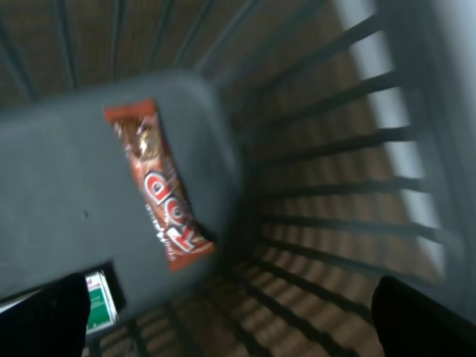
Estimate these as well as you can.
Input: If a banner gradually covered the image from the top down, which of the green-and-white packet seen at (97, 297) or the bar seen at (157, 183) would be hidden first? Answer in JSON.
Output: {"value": "the bar"}
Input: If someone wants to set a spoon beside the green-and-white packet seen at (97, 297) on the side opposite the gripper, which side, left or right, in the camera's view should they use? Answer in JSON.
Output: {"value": "left"}
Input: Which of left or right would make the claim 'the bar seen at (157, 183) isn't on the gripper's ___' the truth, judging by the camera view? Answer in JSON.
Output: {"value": "right"}
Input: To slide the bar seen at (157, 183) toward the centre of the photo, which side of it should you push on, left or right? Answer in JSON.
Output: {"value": "left"}
